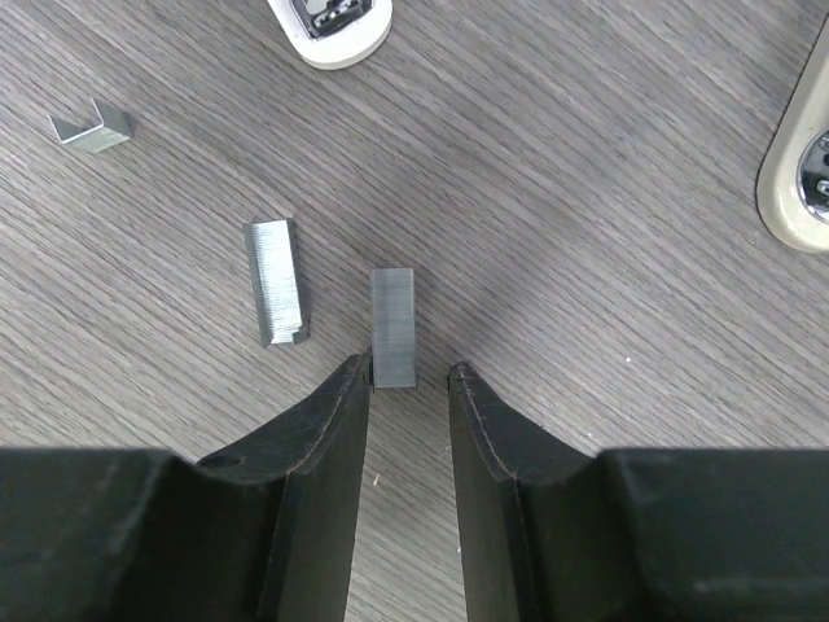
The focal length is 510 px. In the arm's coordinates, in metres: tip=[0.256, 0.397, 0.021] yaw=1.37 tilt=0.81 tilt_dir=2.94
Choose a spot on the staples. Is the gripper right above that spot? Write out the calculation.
Staples: at (393, 327)
Where the gripper would land: (407, 370)
Error right in the picture ≈ -0.005 m
Error up in the picture ≈ 0.013 m
Picture right, in the arm's axes = (cos(yaw), sin(yaw)) = (cos(1.37), sin(1.37)) = (0.199, 0.980)
Picture up, in the arm's axes = (-sin(yaw), cos(yaw)) = (-0.980, 0.199)
Move = error right · picture right + error up · picture up = -0.005 · (0.199, 0.980) + 0.013 · (-0.980, 0.199) = (-0.014, -0.002) m
Goal = tip + move = (0.256, 0.397) + (-0.014, -0.002) = (0.242, 0.395) m
Length of the move = √((-0.014)² + (-0.002)²) = 0.014 m
Lined up (within 0.02 m)? 0.014 < 0.02, so yes
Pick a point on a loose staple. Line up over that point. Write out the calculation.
Loose staple: at (92, 131)
Where the gripper would land: (407, 370)
Error right in the picture ≈ -0.082 m
Error up in the picture ≈ 0.065 m
Picture right, in the arm's axes = (cos(yaw), sin(yaw)) = (cos(1.37), sin(1.37)) = (0.199, 0.980)
Picture up, in the arm's axes = (-sin(yaw), cos(yaw)) = (-0.980, 0.199)
Move = error right · picture right + error up · picture up = -0.082 · (0.199, 0.980) + 0.065 · (-0.980, 0.199) = (-0.080, -0.067) m
Goal = tip + move = (0.256, 0.397) + (-0.080, -0.067) = (0.176, 0.330) m
Length of the move = √((-0.080)² + (-0.067)²) = 0.104 m
Lined up before moving (within 0.02 m)? 0.104 ≥ 0.02, so no
